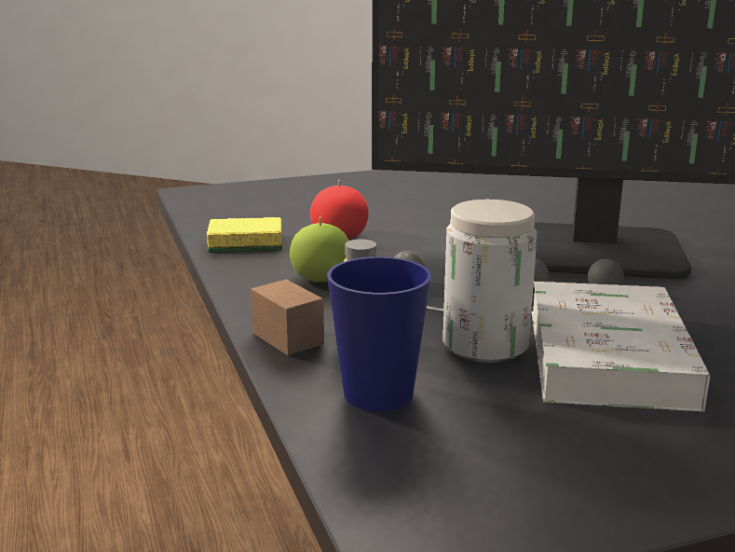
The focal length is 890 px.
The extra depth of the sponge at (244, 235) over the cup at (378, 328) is 413 millimetres.
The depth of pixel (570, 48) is 1066 millimetres.
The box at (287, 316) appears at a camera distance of 855 millimetres.
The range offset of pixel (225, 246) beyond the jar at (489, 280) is 327 millimetres.
